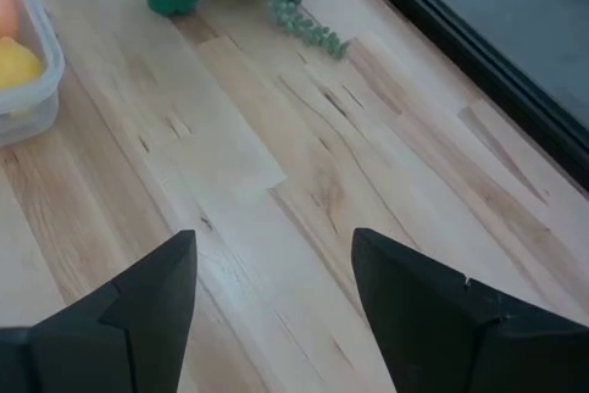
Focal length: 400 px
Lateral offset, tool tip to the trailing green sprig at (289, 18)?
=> Seen from the wrist camera, the trailing green sprig at (289, 18) is offset from the fingertips by 37 millimeters to the right.
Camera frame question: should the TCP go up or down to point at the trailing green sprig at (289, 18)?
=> For pointing at the trailing green sprig at (289, 18), the required shift in the wrist image is up.
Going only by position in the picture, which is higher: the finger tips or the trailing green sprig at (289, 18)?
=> In the picture, the trailing green sprig at (289, 18) appears higher than the finger tips.
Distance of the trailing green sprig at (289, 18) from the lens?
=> As far as I can tell, the trailing green sprig at (289, 18) is 369 millimeters from the camera.
